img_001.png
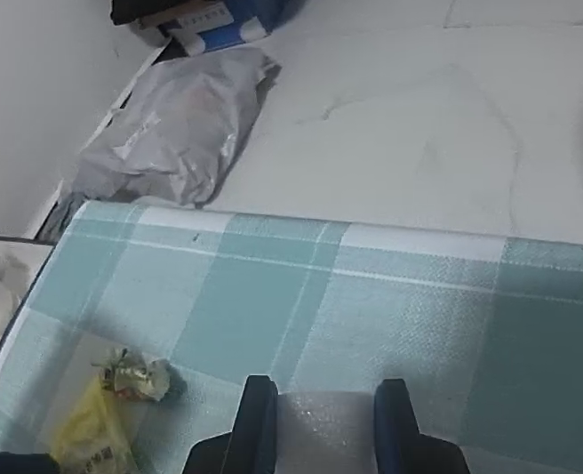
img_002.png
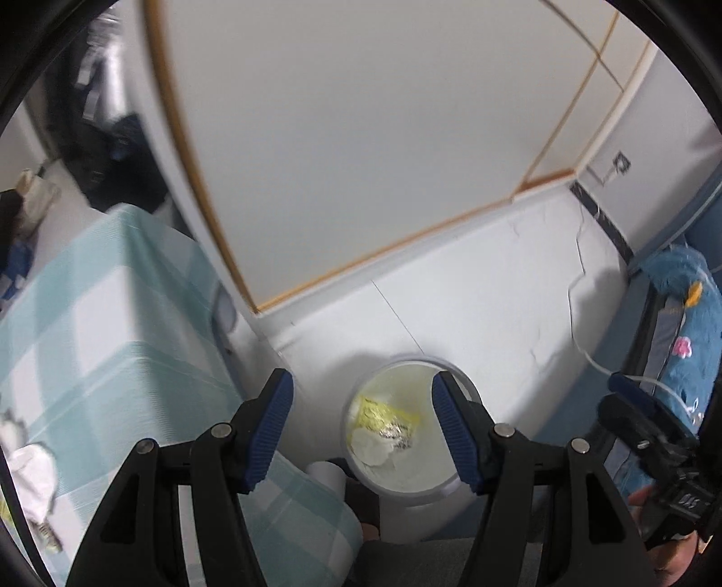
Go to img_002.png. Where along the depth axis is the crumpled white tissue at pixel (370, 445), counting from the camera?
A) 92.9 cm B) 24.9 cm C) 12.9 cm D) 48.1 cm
D

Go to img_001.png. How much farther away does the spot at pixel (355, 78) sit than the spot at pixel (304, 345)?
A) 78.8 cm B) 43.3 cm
A

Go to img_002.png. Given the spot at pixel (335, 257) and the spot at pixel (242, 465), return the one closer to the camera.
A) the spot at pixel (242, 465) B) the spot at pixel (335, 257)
A

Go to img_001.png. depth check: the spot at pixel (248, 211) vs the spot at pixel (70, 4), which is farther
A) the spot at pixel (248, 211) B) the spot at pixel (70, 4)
B

